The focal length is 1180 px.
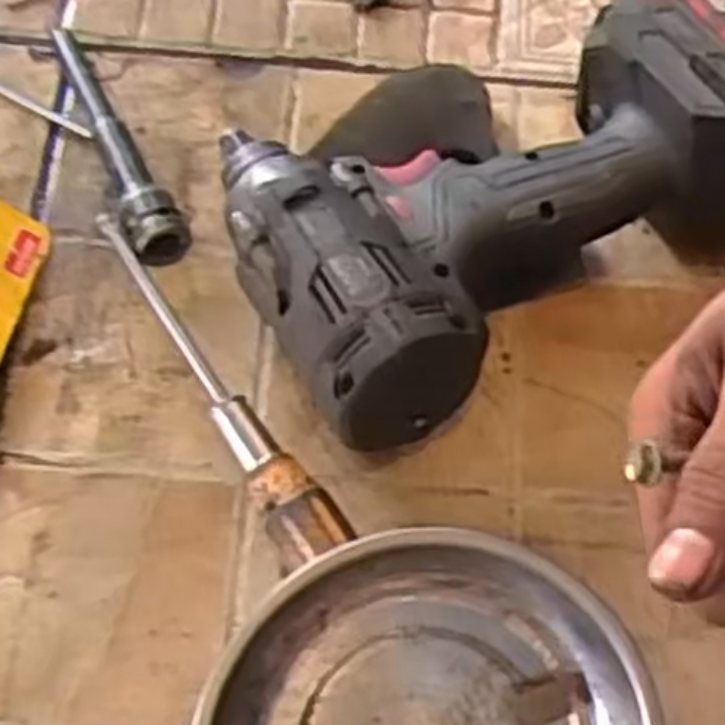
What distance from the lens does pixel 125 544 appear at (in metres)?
0.435

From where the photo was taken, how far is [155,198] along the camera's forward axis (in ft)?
1.563

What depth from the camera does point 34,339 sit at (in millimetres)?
475

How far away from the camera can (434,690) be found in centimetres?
38.2

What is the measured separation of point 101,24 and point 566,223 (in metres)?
0.241

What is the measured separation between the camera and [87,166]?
51.4 centimetres

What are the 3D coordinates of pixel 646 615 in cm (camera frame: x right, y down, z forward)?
(10.6, 9.4, 43.1)

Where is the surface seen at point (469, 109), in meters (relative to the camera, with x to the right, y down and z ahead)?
(0.047, -0.110, 0.515)

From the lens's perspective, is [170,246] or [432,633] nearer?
[432,633]

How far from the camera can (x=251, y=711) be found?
1.211 feet

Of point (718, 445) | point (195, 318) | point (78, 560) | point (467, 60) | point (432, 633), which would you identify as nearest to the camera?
point (718, 445)

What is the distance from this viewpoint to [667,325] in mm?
487

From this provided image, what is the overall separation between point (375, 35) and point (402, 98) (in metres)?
0.050

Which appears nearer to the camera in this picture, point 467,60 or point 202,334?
point 202,334

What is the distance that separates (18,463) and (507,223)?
205 mm

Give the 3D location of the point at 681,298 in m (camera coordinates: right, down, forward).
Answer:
(0.134, -0.027, 0.493)

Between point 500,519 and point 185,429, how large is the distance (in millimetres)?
126

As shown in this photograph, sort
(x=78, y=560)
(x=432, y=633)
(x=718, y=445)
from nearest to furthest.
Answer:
(x=718, y=445) → (x=432, y=633) → (x=78, y=560)

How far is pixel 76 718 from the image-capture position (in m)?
0.406

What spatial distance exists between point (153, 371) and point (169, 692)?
0.126m

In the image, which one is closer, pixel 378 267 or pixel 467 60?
pixel 378 267

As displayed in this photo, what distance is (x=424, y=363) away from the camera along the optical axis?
0.404m

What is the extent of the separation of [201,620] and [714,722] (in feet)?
0.617
